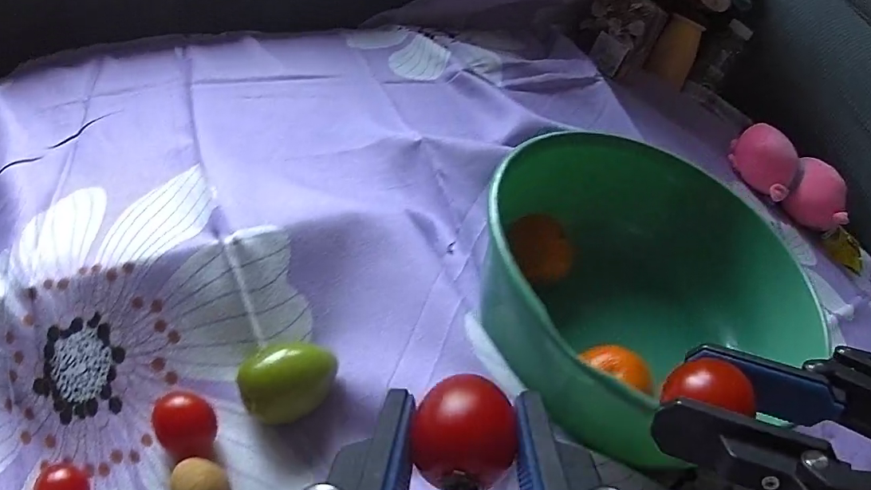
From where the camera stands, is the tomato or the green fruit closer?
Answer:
the tomato
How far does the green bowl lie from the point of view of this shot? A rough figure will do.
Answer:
20 cm
